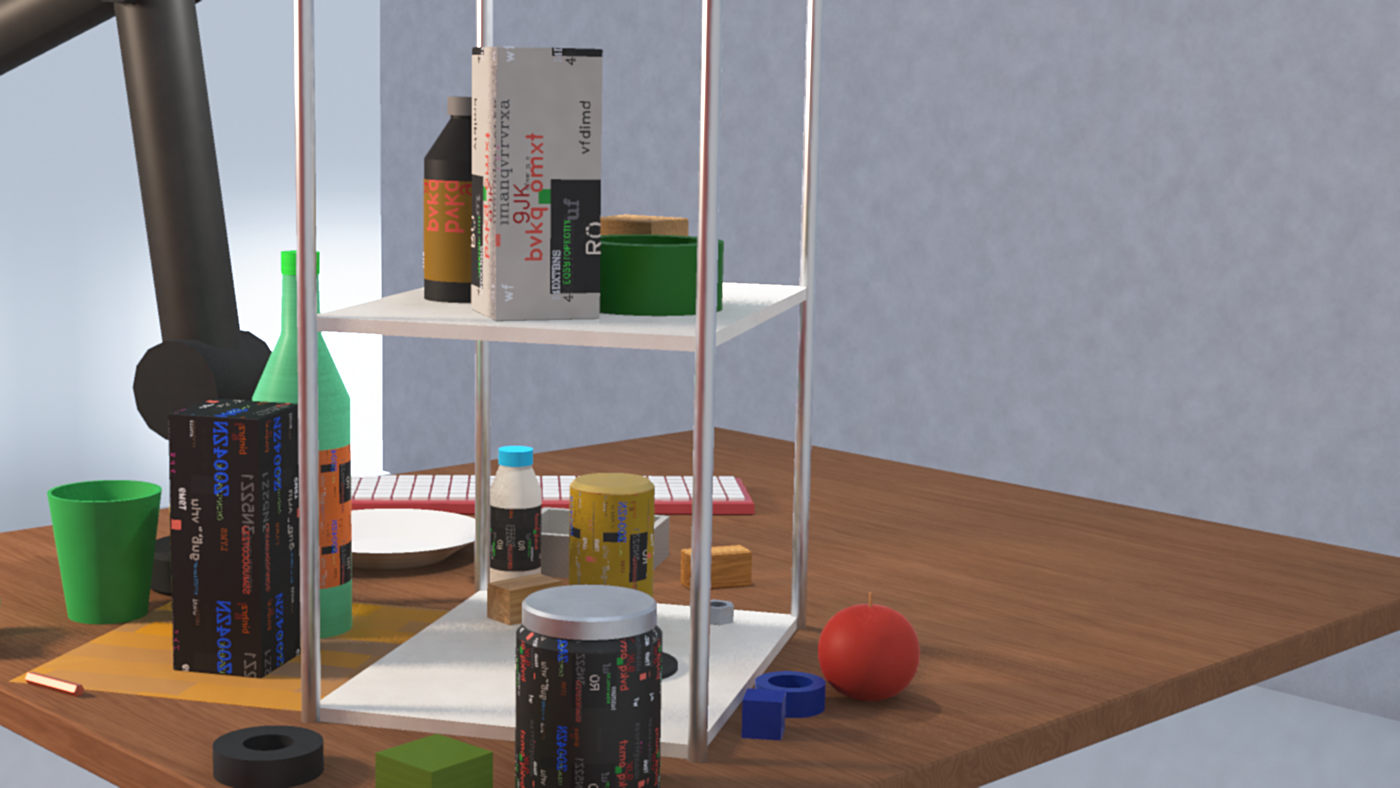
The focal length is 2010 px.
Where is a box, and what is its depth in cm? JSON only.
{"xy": [536, 182], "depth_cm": 132.4}
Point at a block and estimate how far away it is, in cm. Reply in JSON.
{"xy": [724, 567], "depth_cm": 175.6}
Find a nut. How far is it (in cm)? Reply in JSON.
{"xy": [721, 612], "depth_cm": 160.3}
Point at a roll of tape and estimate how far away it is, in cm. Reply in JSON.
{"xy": [797, 690], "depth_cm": 140.5}
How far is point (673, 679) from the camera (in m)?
1.456
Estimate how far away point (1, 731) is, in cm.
421.9
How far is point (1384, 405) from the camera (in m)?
4.431
